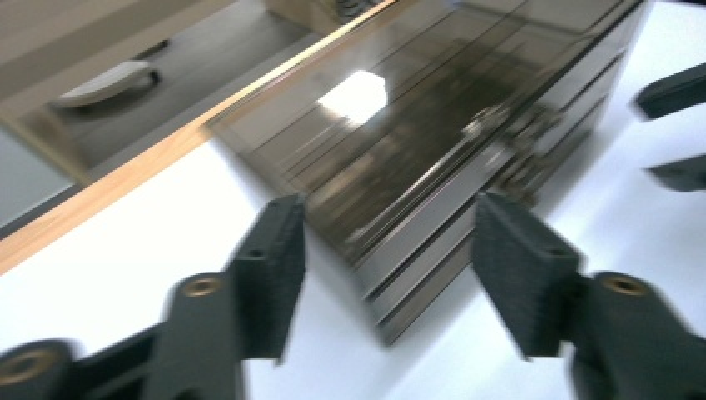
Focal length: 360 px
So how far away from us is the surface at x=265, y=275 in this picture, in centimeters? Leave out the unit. 7.2
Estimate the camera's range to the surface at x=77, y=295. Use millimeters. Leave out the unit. 274
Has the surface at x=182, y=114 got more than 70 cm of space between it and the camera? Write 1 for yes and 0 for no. 1
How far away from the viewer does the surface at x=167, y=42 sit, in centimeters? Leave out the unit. 188.7
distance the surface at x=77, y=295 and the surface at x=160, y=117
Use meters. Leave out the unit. 1.413
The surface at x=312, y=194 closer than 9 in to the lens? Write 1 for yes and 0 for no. 1
